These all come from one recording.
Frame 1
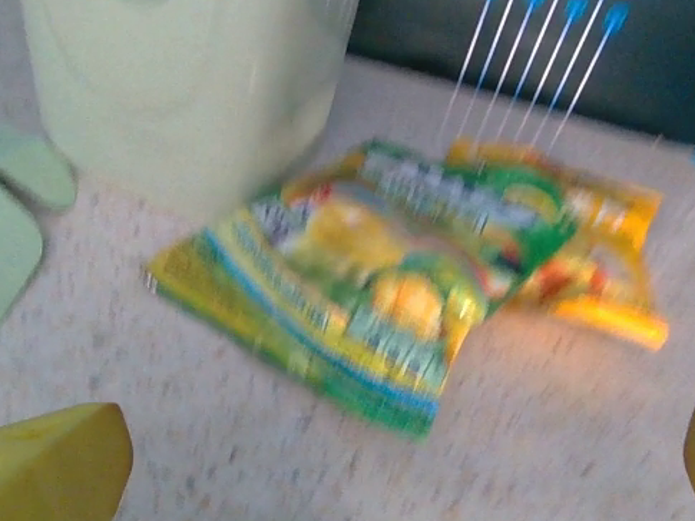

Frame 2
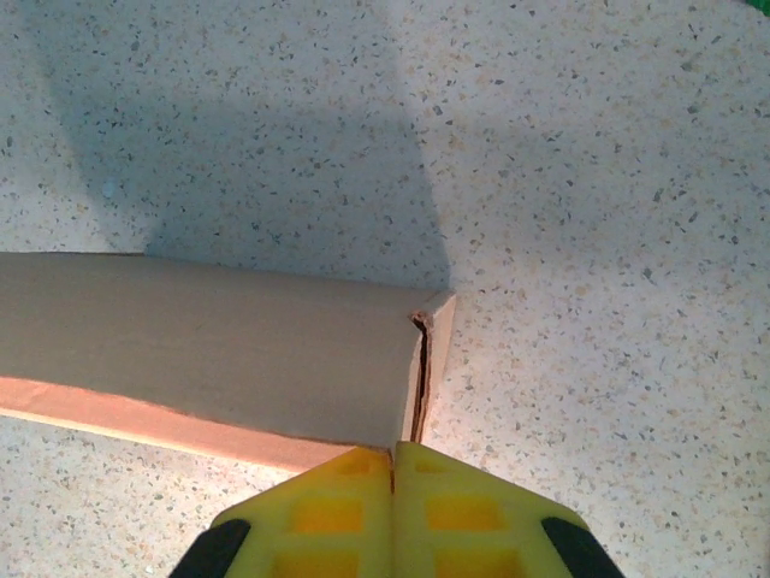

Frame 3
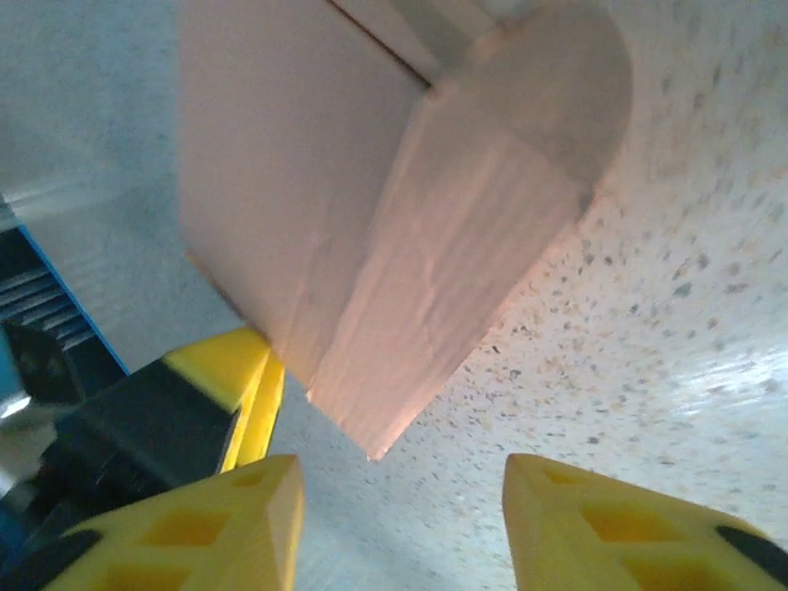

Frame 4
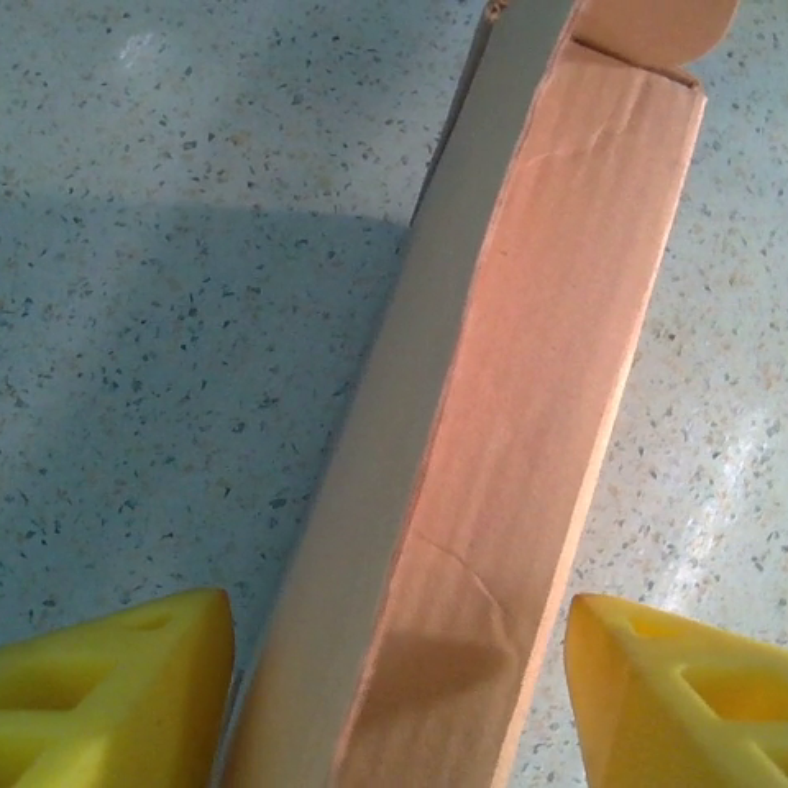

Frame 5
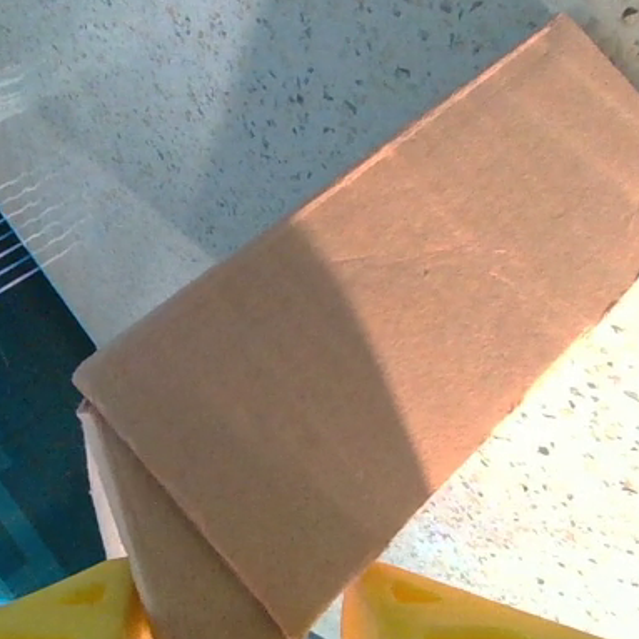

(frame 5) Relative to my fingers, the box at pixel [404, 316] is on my right.
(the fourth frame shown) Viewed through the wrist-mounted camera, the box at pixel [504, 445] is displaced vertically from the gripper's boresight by 0.9 inches up.
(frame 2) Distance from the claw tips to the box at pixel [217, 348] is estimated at 2.0 inches.
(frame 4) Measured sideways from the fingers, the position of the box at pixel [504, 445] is 0.6 inches to the right.
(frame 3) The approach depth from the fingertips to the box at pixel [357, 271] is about 2.7 inches.
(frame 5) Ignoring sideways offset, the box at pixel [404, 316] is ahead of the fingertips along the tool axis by 0.6 inches.
